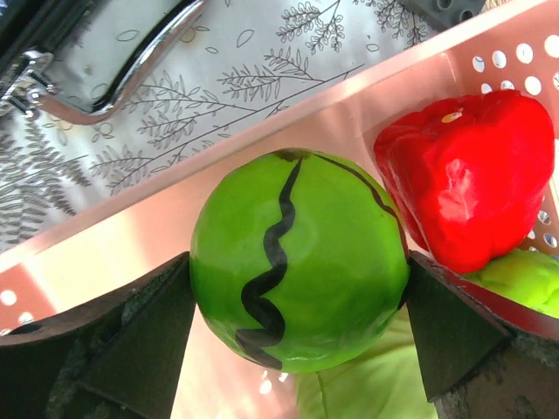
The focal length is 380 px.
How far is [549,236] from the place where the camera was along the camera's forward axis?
0.641ft

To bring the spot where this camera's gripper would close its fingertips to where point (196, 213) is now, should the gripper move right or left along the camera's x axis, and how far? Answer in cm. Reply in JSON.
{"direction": "left", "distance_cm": 5.5}

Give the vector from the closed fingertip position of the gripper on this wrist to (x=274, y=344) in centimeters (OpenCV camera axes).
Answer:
(-1.0, 2.2, -3.2)

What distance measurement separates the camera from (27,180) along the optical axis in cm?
20.8

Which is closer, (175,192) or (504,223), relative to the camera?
(504,223)

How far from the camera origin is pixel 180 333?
128 millimetres

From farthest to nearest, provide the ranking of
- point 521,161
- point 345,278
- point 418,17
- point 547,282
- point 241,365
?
point 241,365, point 418,17, point 547,282, point 521,161, point 345,278

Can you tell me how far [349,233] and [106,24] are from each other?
0.541 ft

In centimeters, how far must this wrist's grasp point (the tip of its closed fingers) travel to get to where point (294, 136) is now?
8.5

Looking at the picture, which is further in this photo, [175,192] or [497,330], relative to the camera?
[175,192]

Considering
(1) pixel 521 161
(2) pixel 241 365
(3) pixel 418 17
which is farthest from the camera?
(2) pixel 241 365

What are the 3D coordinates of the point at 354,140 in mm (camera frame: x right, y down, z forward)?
(43, -39, 213)

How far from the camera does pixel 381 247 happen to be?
0.117 m

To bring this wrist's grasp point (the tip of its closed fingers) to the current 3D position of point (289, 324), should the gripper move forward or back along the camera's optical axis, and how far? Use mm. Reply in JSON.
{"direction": "back", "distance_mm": 37}

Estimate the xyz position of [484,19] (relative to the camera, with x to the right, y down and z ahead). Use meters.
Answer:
(0.070, -0.065, 0.124)

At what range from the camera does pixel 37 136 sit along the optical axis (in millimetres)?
203

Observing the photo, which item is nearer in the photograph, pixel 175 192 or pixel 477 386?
pixel 477 386

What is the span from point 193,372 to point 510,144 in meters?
0.219

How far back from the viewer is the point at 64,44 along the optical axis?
0.633 ft

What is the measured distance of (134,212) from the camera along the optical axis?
0.698 ft

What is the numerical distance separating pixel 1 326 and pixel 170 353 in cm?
12.0

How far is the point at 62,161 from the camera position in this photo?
0.207 m

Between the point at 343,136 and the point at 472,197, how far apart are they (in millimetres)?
80

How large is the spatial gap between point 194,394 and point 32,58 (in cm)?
20.6

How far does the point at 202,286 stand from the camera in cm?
12.3

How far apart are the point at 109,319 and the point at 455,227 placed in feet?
0.465

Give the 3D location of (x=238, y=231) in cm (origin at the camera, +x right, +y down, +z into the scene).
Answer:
(-1.2, 0.7, 11.5)
